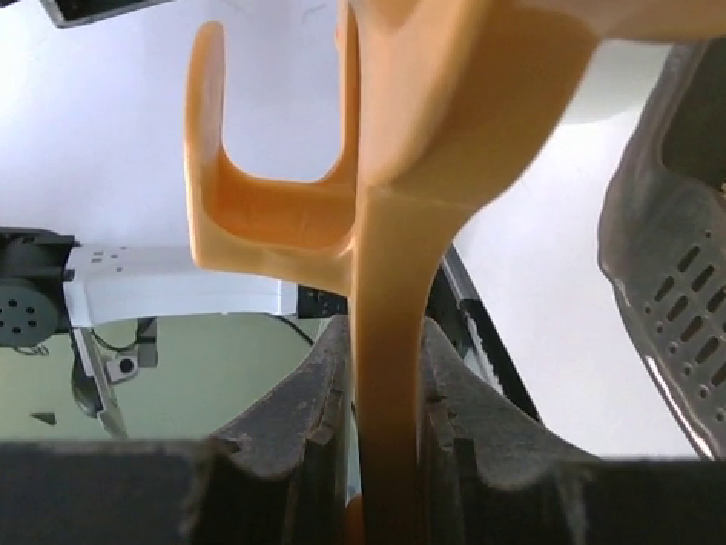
Query: From this vantage point, how far off is the surface at [221, 484]? In m, please. A rough figure will do. Digits only.
Result: 0.03
Query: What depth would a depth sensor at the camera report for the surface at [429, 260]? In m, please. A rough figure will do. Digits only.
Result: 0.08
Query: Measure the straight-line distance from the surface at [145, 379] to the surface at [719, 392]. In m, please. A rough figure will do. Digits only.
Result: 1.13
